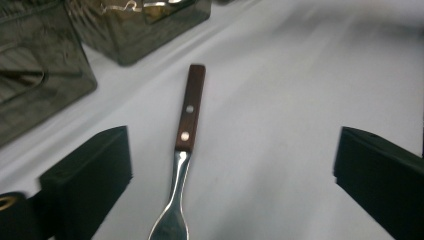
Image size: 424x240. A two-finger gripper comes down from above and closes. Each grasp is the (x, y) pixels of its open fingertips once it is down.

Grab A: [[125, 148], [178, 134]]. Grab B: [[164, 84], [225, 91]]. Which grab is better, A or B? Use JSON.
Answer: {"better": "B", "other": "finger_hits_object"}

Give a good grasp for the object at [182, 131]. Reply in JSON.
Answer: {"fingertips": [[169, 112], [212, 116]]}

